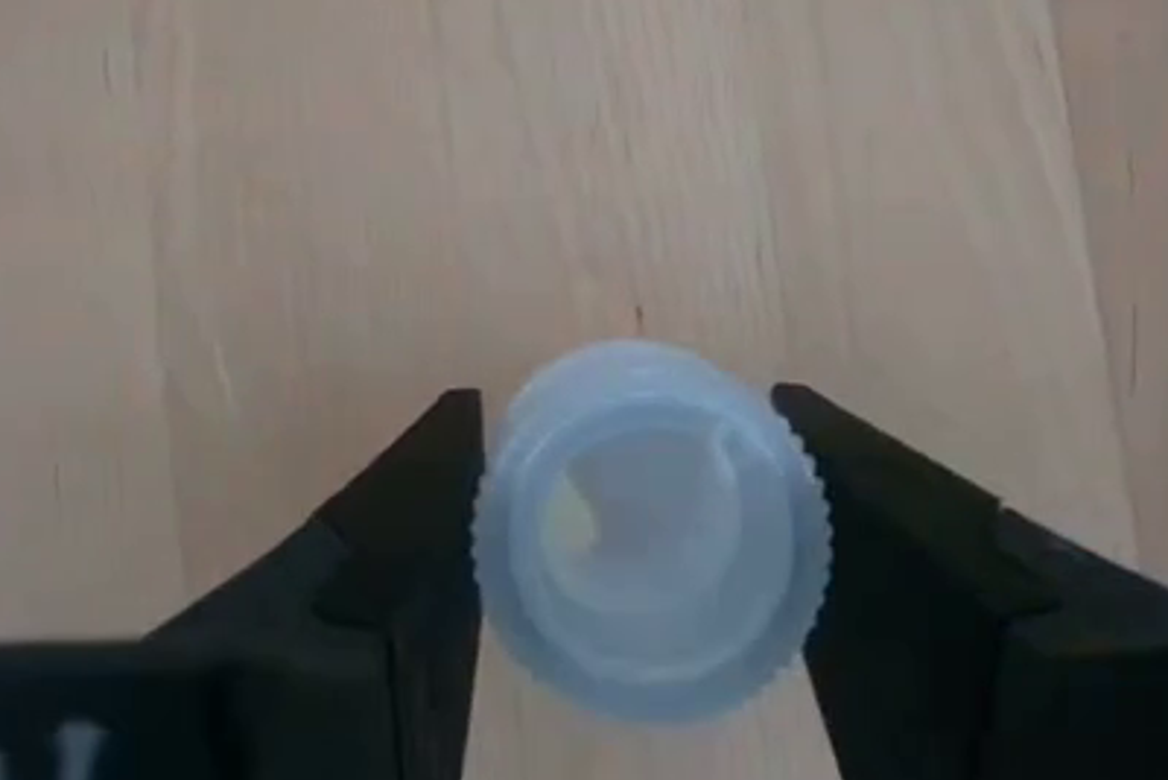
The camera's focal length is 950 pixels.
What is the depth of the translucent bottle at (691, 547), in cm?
8.3
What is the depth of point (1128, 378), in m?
0.142
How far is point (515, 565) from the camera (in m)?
0.081
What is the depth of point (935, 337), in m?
0.143
